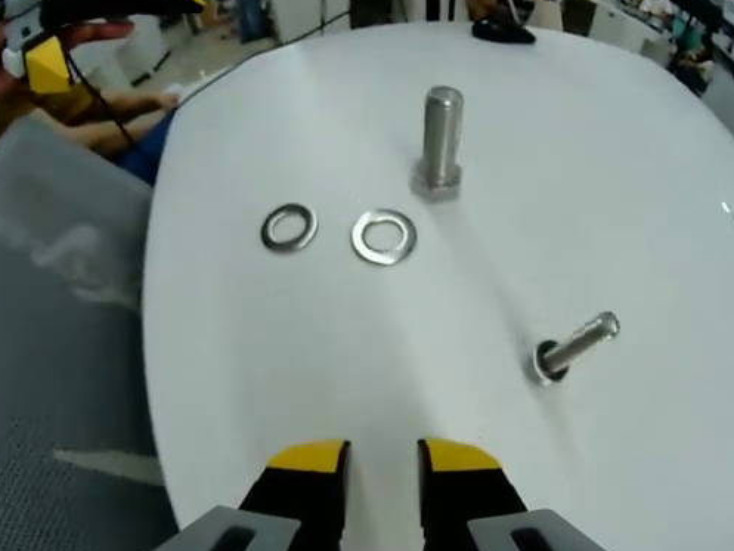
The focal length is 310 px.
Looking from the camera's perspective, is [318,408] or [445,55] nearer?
[318,408]

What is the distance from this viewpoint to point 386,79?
26.9 centimetres

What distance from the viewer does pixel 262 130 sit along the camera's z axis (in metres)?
0.242

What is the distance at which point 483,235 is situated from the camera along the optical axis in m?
0.168

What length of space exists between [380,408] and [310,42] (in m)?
0.467

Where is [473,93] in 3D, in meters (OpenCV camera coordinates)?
(0.097, -0.172, 0.246)

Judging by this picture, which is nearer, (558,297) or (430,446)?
(430,446)

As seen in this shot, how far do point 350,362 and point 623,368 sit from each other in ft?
0.483

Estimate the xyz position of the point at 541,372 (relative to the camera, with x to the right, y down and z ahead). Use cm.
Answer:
(7.9, 4.3, 12.1)

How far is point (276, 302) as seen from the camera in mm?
161

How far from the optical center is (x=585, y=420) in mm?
113

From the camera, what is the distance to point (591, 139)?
0.695ft

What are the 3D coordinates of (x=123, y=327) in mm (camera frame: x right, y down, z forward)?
(-241, 44, 238)

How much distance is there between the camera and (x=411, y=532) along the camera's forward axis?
100 millimetres

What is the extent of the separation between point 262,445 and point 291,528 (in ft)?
0.286

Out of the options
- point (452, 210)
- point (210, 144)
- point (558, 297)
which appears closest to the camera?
point (558, 297)

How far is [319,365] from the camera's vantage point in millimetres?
142

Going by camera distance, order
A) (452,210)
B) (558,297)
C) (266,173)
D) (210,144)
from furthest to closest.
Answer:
(210,144) > (266,173) > (452,210) > (558,297)

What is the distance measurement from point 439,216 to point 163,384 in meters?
0.187

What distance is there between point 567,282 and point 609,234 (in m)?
0.061

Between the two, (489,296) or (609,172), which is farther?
(609,172)

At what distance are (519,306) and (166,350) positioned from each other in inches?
7.78

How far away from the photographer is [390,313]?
0.151m
